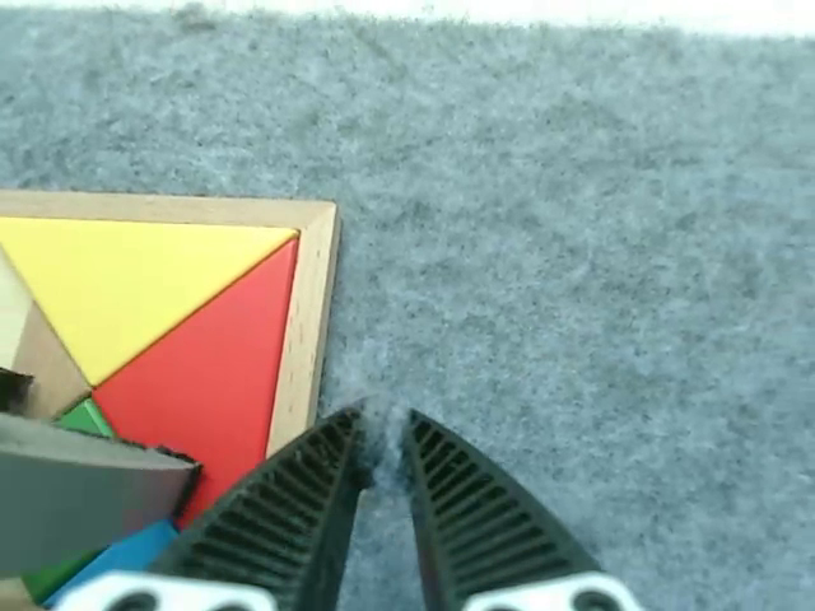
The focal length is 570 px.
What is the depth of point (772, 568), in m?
0.139
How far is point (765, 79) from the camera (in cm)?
18.7
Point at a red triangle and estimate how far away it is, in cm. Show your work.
Location: (194, 395)
Opposite edges: (188, 318), (269, 423)
Span in pixels = √((269 − 188)² + (423 − 318)²) = 133 px
Real span ≈ 3.8 cm
Depth = focal length × real span / span in pixels = 570 × 3.8 / 133 = 16.3 cm
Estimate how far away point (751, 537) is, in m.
0.142
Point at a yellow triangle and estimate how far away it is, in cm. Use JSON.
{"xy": [115, 283], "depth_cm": 16.2}
